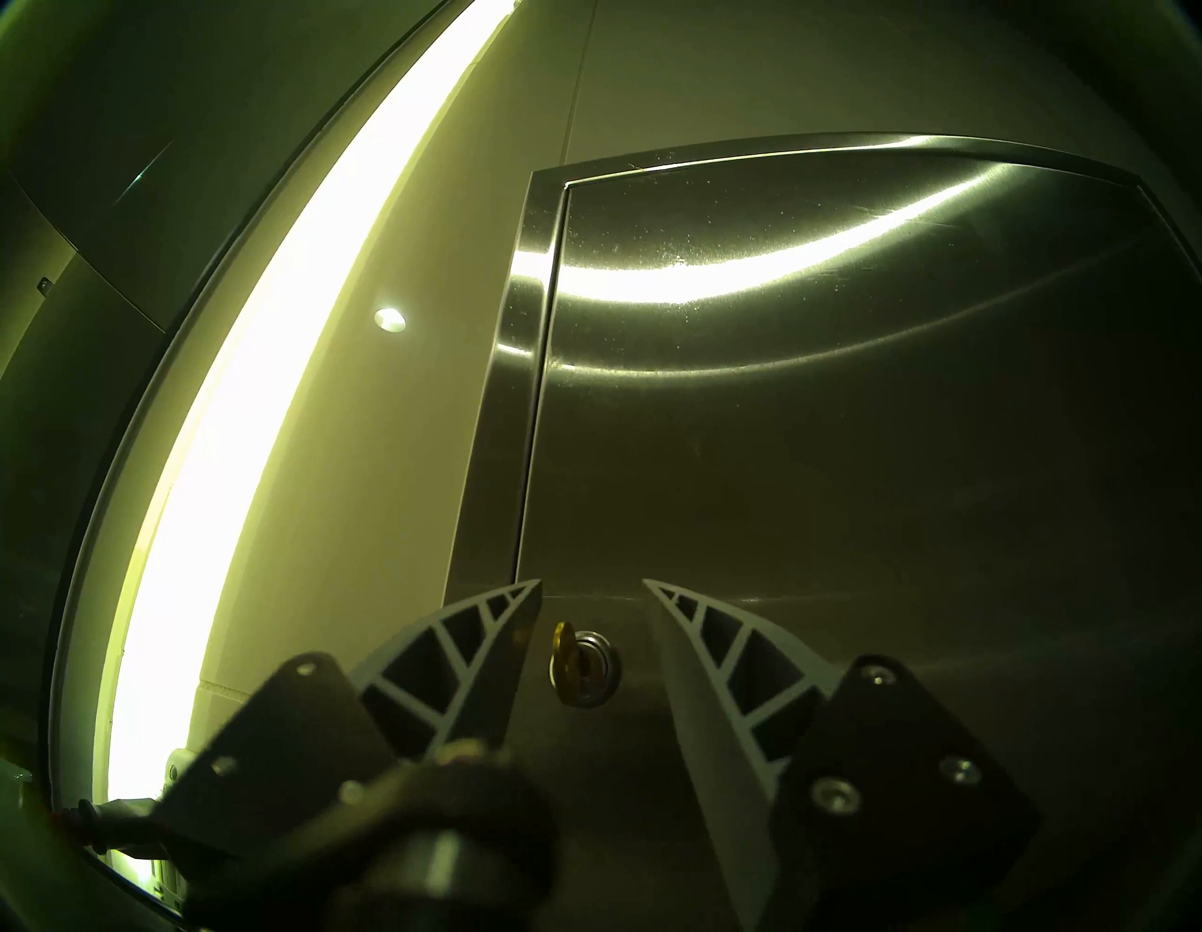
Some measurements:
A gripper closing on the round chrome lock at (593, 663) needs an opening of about 0.022 m.
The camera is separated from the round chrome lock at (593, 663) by 0.135 m.
